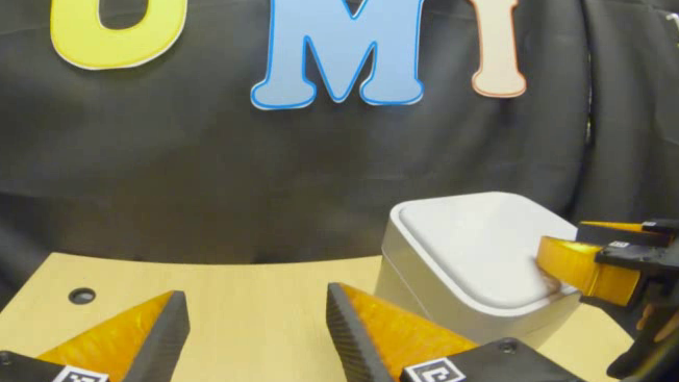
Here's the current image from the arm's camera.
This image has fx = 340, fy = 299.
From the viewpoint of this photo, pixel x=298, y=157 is 26 inches away.
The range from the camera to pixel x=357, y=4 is 22 inches.
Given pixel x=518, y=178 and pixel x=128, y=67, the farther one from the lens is pixel x=518, y=178.
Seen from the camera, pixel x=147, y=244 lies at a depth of 25 inches.
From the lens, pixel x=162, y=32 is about 19 inches away.
